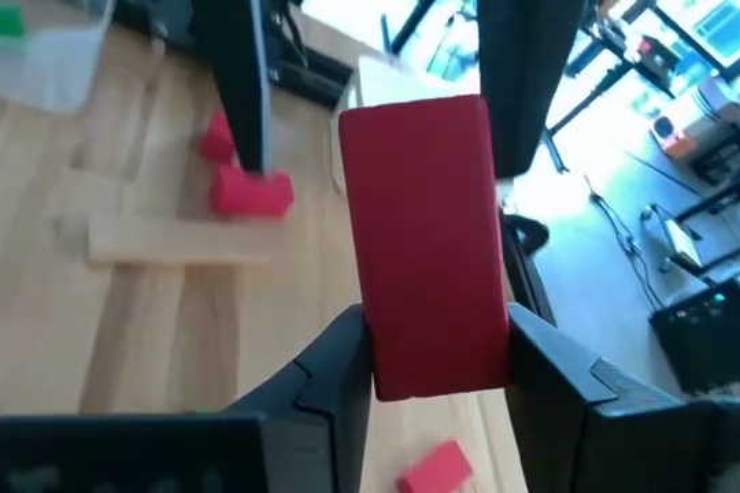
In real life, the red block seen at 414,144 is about 59 mm long.
